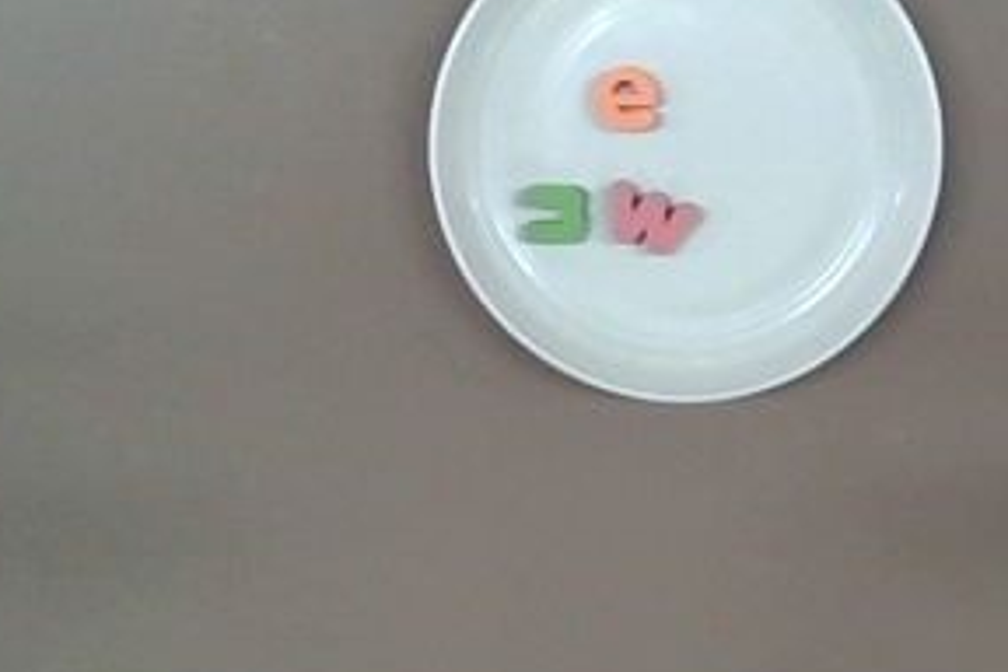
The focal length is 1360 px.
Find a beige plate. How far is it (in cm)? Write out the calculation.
Location: (782, 33)
Opposite edges: (428, 147), (943, 147)
Size in pixels = 943 - 428 = 515 px
Physical size ≈ 20.0 cm
Distance = focal length * physical size / size in pixels = 1360 * 20.0 / 515 = 52.8 cm
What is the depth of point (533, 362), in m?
0.567
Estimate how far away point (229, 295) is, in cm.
56.3
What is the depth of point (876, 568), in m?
0.581
